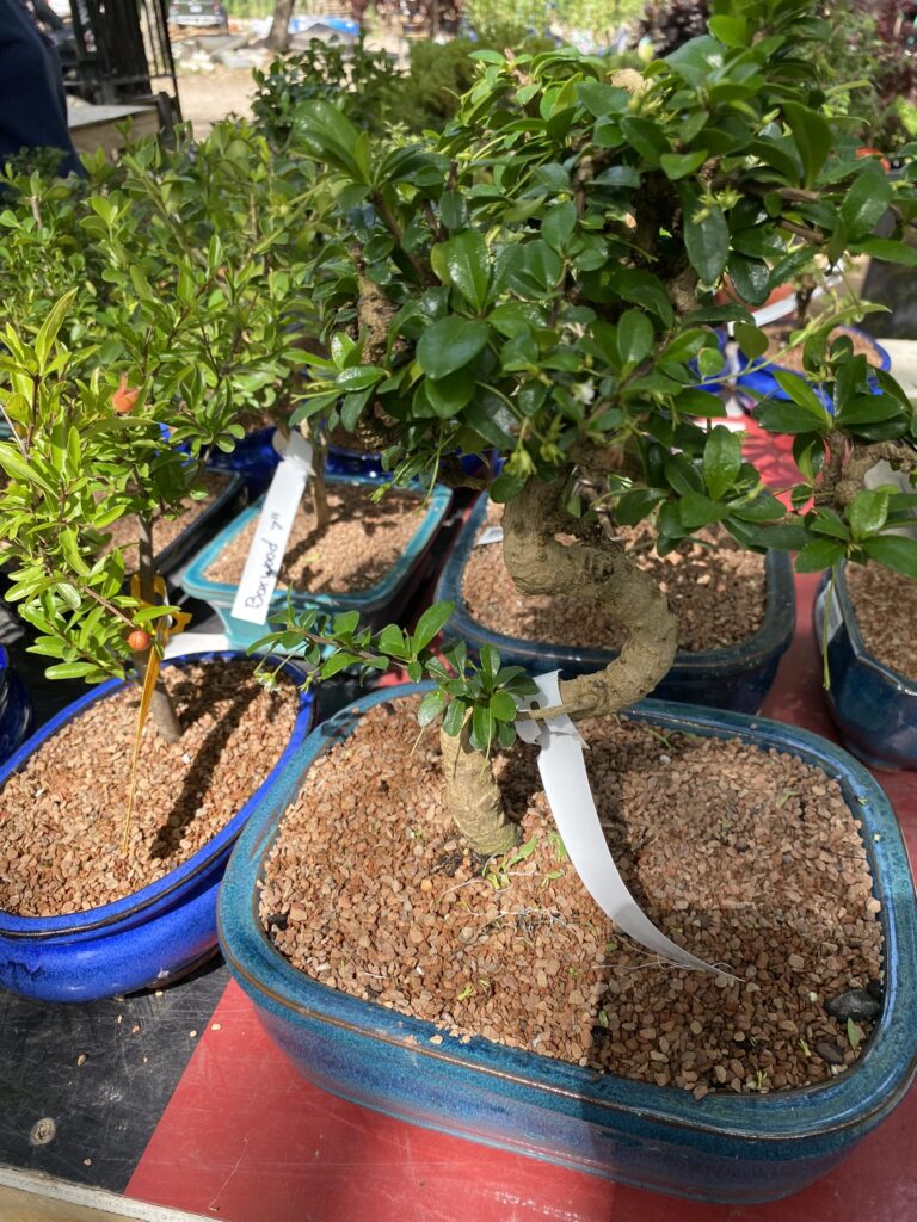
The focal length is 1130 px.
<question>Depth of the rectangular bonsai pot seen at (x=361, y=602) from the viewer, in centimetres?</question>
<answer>It's roughly 68.4 cm from the lens.</answer>
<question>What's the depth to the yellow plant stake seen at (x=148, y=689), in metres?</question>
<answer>0.520 m.</answer>
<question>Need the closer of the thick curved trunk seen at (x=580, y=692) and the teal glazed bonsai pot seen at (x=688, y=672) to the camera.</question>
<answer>Looks like the thick curved trunk.</answer>
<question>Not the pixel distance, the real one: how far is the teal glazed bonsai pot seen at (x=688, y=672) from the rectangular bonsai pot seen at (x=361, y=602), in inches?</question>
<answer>My estimate is 7.9 in.</answer>
